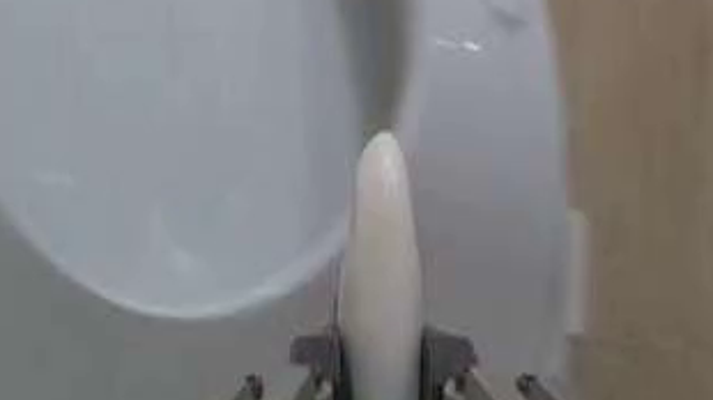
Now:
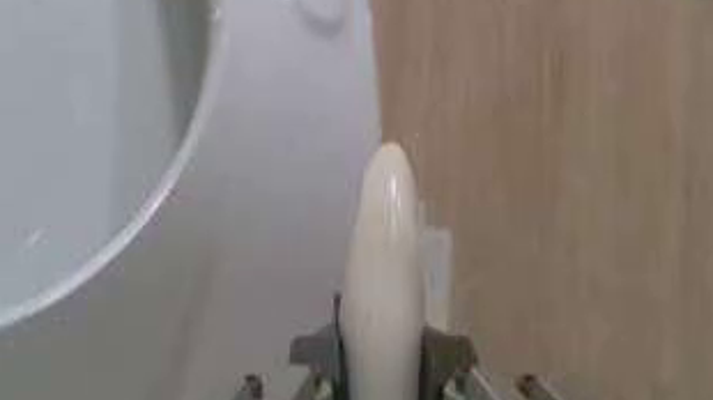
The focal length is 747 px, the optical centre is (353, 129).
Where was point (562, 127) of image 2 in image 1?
[703, 109]
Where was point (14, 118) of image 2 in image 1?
[227, 114]
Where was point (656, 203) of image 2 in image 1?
out of view
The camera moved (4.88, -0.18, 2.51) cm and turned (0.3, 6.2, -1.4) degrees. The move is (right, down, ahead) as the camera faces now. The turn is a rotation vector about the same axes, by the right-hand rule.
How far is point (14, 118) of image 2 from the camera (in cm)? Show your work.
In image 1: (227, 114)
Lens distortion: small
With the camera's turn undone = (227, 114) rotated by (-0.3, -6.2, 1.4) degrees = (142, 113)
Shift in x = 142 - 14 = 128 px
Pixels from centre = 142 - 353 = -211 px
Depth = (focal length * move right - pixels from centre * move ahead) / shift = (747 * 4.88 - (-211) * 2.51) / 128 = (3645.36 - (-529.61)) / 128 = 4174.97 / 128 = 32.6 cm
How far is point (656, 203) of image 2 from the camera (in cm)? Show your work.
In image 1: out of view, so can't triangulate
Depth by eye ~ 54.9 cm
